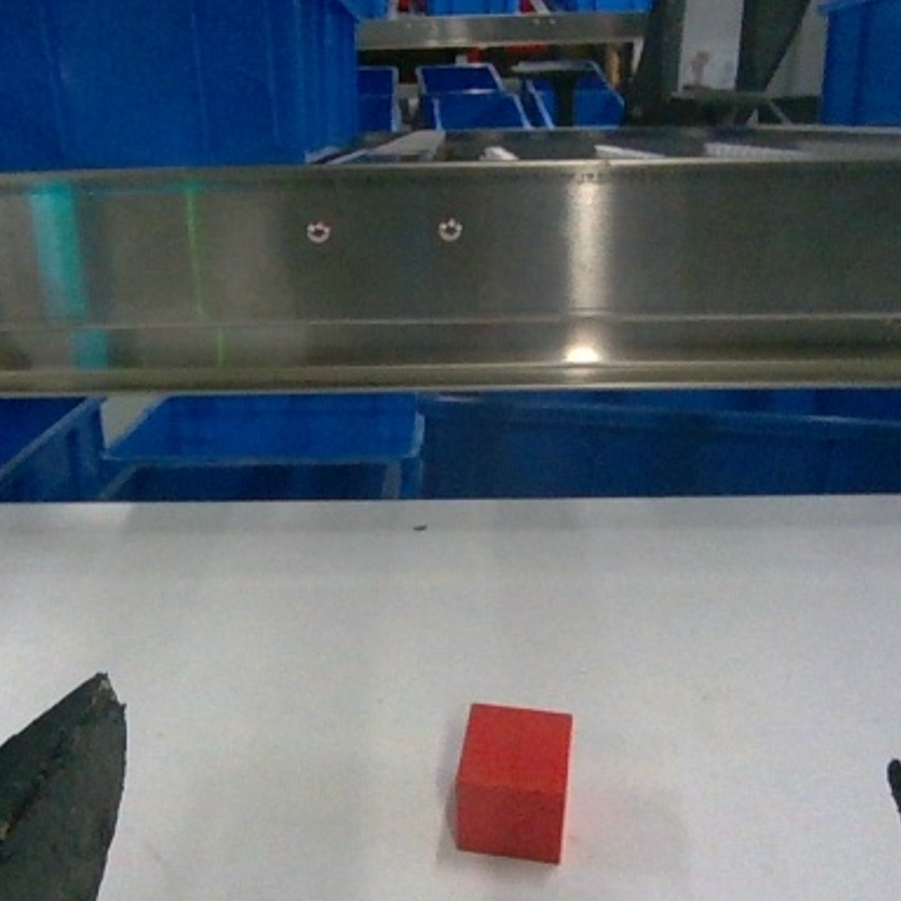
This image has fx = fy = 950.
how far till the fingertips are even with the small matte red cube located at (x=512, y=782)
Around 14.1cm to go.
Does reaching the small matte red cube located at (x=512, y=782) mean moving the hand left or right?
Should be right.
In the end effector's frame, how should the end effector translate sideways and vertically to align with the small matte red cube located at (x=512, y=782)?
Go 1.6cm to the right and 15.6cm down.
